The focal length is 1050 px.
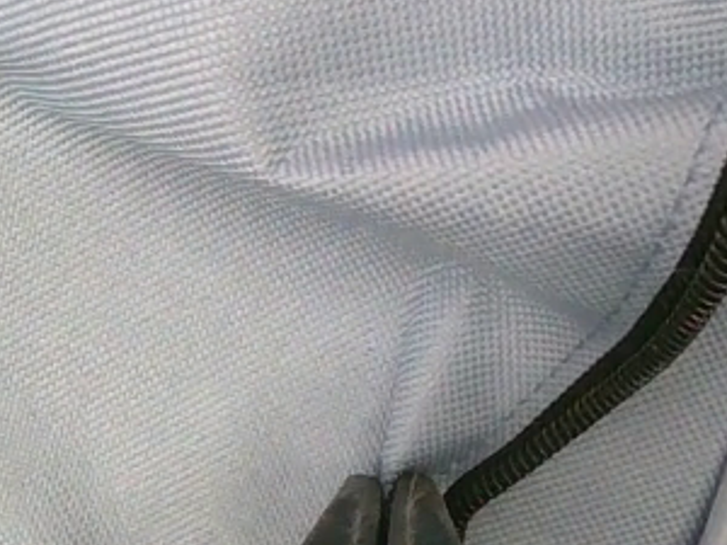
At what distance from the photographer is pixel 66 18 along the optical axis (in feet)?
0.419

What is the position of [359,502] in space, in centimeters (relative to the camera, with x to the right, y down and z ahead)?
(0.0, 2.8, 12.7)

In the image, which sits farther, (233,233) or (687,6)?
(233,233)

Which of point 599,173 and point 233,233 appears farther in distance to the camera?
point 233,233

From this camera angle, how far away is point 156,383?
147mm

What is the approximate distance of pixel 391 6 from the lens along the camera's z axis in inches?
4.73

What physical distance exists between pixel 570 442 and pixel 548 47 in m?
0.053

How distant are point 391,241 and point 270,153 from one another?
2.0cm

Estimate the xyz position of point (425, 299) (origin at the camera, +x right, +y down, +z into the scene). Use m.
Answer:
(0.008, 0.004, 0.136)

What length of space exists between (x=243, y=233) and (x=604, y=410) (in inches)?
2.06

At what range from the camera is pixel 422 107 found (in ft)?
0.398

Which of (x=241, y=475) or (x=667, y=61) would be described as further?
(x=241, y=475)

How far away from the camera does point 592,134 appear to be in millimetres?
116

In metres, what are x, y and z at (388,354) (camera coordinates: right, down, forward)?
(0.004, 0.011, 0.139)

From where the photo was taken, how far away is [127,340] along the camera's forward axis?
14.7 cm

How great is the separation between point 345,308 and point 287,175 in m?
0.024

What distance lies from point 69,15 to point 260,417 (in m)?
0.056

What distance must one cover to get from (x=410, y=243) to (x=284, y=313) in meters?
0.021

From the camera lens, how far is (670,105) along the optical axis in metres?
0.117

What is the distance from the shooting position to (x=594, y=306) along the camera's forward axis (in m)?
0.128

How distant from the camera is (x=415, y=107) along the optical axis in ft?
0.399
